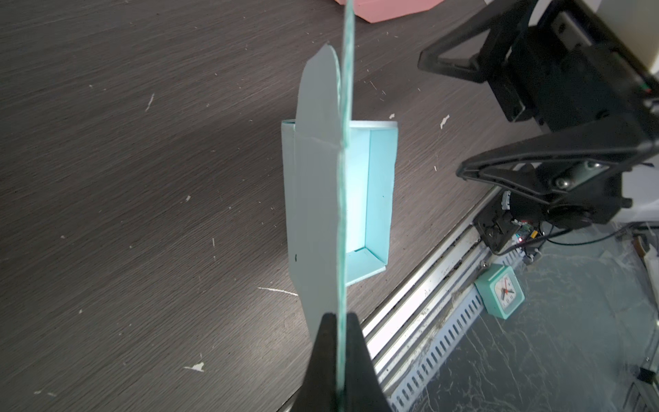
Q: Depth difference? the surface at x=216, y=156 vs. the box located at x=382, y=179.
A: 4 cm.
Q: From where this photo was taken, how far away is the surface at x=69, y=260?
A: 23 cm.
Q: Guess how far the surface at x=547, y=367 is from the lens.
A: 42 cm.
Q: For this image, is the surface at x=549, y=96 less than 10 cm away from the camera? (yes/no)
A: No.
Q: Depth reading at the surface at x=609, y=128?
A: 12 cm.
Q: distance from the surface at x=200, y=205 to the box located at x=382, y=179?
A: 22 cm.
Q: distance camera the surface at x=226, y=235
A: 28 cm.
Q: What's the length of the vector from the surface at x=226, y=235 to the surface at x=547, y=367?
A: 59 cm.
